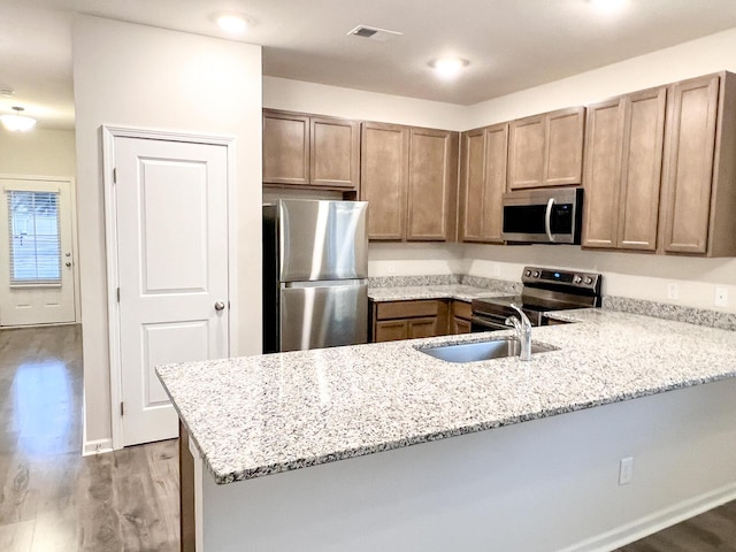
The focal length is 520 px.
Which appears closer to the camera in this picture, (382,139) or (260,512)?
(260,512)

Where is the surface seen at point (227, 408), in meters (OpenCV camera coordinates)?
(-0.44, 0.41, 1.61)

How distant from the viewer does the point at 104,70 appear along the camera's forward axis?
3.06 meters

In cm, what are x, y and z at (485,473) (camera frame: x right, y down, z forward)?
(44, 74, 195)

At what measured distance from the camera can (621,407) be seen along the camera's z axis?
2271 mm

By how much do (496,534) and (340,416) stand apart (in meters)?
0.94

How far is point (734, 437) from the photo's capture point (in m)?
2.75

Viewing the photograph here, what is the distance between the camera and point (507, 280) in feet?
15.5

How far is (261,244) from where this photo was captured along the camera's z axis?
3.59m

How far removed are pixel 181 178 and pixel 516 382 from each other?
2438 millimetres

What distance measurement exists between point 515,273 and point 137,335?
3.12m

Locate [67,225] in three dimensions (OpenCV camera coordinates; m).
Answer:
(-4.11, -0.68, 7.12)

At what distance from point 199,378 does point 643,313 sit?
298cm

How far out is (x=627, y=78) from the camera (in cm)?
360

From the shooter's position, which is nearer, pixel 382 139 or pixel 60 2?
pixel 60 2

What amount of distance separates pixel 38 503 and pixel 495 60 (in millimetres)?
3817

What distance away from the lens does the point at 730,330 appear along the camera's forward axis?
9.98ft

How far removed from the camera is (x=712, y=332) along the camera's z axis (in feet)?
9.66

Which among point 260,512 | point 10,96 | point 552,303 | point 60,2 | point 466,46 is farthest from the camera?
point 10,96

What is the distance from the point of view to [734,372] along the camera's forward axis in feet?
7.16

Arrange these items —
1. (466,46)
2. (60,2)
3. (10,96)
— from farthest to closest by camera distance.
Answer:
(10,96) → (466,46) → (60,2)

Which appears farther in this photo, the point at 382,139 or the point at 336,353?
the point at 382,139

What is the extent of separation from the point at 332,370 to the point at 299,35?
87.3 inches
